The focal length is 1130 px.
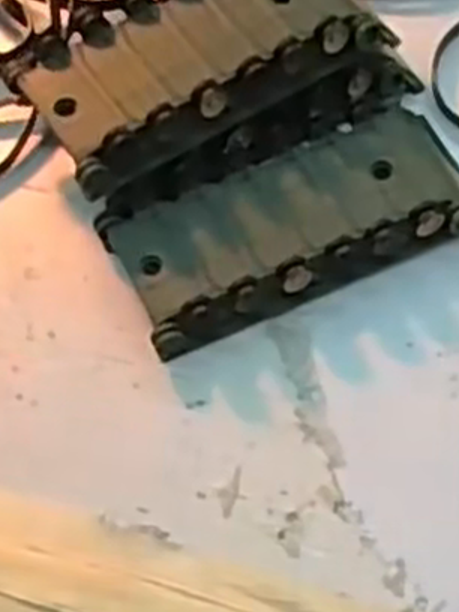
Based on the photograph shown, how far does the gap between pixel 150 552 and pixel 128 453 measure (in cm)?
2.7

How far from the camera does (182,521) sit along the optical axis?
266 millimetres

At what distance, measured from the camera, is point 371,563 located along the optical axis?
257 mm

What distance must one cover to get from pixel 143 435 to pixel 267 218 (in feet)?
0.212

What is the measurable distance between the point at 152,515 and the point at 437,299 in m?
0.093

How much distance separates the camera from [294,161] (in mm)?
305

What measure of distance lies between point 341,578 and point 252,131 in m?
0.123

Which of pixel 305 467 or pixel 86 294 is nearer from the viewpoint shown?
pixel 305 467

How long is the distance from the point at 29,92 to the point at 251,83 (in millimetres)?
57

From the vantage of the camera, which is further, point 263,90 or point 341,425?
point 263,90

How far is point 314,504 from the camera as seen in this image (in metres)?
0.266

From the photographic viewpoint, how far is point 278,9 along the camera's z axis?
0.311m

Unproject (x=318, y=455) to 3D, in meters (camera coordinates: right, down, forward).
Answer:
(0.022, 0.036, 0.273)

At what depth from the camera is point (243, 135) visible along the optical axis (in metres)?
0.310

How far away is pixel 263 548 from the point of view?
0.261 meters

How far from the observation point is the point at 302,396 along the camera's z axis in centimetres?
28.2

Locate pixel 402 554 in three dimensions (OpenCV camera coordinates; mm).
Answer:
(40, 58, 258)

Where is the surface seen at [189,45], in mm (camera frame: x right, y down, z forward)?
(-10, -66, 306)

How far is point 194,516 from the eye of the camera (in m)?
0.266

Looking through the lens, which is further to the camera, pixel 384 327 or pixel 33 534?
pixel 384 327

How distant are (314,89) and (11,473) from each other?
0.426 ft
